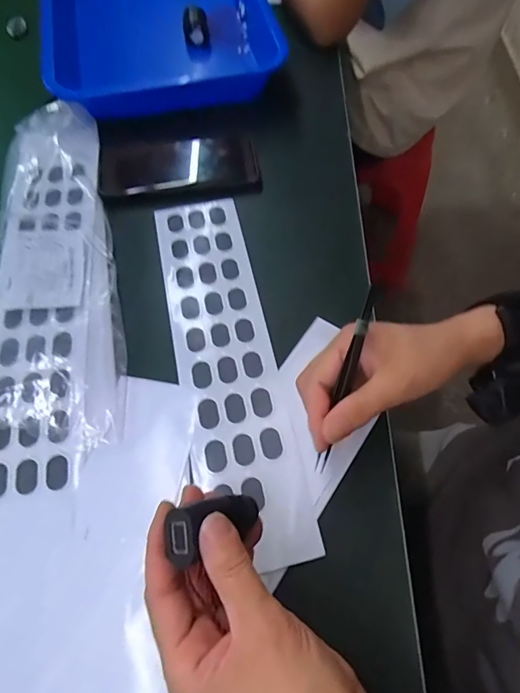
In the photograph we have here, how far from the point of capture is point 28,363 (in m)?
0.344

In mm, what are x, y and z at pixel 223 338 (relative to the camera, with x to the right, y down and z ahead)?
(-31, -6, 365)

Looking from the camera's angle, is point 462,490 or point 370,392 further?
point 462,490

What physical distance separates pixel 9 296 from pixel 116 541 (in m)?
0.224

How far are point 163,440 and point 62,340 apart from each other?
0.394ft

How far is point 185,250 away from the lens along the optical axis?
413 millimetres

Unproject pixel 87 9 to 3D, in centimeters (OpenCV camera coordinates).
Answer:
(-26.4, -51.3, 69.5)

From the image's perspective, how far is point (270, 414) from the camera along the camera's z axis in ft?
1.082

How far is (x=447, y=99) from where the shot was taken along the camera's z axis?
2.507 ft

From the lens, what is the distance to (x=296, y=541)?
0.283 m

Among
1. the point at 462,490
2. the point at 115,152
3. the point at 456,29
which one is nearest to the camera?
the point at 462,490

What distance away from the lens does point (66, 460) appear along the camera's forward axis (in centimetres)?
31.3

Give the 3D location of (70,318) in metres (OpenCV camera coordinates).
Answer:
(-0.158, -0.022, 0.361)

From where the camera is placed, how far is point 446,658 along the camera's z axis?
30.4 cm

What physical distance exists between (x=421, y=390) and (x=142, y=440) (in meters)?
0.207

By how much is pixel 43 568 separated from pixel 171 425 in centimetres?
12.7

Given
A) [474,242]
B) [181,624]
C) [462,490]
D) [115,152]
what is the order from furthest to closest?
1. [474,242]
2. [115,152]
3. [462,490]
4. [181,624]

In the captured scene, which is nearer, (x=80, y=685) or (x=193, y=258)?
(x=80, y=685)

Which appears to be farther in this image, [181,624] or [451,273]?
[451,273]

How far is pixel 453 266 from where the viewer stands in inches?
53.10

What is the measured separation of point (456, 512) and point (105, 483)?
0.302 meters

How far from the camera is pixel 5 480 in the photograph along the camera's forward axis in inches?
12.14

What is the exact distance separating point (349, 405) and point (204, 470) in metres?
0.121
